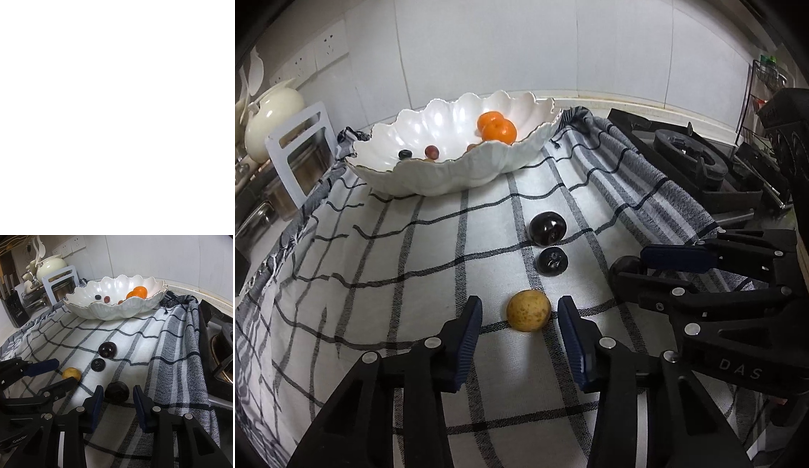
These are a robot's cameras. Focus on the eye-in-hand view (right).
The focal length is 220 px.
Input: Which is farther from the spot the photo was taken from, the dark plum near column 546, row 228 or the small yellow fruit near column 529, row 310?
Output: dark plum
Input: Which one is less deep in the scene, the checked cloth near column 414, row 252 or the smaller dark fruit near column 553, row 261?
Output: smaller dark fruit
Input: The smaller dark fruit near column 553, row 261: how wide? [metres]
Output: 0.024
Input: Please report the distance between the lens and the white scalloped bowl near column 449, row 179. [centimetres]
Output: 18.2
